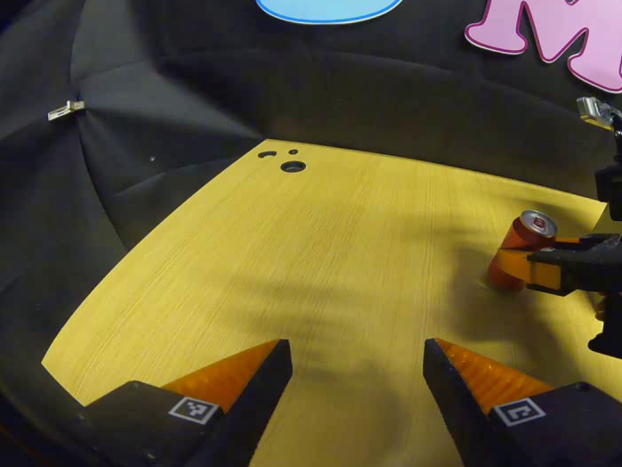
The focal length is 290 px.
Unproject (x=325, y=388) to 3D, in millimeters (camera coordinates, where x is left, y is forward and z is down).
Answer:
(-8, 246, 175)

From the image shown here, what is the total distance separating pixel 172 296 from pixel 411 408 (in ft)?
1.039

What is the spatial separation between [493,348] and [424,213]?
27.7 centimetres

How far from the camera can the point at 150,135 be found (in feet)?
1.978

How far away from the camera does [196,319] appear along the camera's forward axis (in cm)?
31.4

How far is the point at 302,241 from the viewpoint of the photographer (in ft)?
1.358

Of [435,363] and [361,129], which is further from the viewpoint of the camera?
[361,129]

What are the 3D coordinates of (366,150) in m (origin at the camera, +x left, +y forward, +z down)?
(-0.120, 0.600, -0.211)

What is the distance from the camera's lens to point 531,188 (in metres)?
0.487

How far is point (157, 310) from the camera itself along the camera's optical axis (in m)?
0.318

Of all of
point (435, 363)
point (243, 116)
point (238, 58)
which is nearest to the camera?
point (435, 363)

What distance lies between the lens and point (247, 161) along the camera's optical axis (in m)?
0.619

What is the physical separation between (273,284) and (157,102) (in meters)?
0.572

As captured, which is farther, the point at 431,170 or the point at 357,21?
the point at 431,170

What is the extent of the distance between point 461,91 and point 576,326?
1.604ft

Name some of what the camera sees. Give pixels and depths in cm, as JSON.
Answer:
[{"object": "bare table", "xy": [284, 265], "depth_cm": 38.1}, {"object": "can", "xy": [531, 233], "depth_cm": 22.9}]

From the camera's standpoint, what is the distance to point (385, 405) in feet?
0.729

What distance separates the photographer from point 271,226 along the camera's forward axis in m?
0.443
